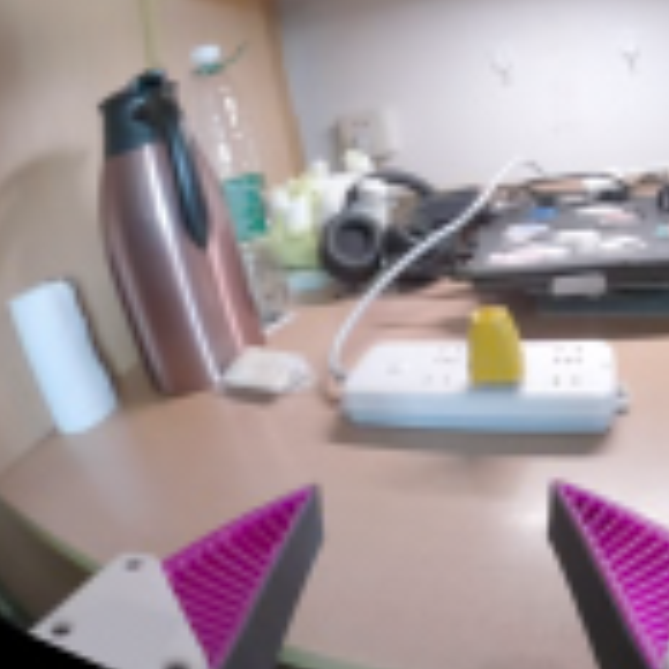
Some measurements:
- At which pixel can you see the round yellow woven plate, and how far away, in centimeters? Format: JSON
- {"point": null, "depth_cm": null}
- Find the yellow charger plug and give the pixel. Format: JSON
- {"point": [498, 343]}
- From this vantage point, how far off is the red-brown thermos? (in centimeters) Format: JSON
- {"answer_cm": 39.9}
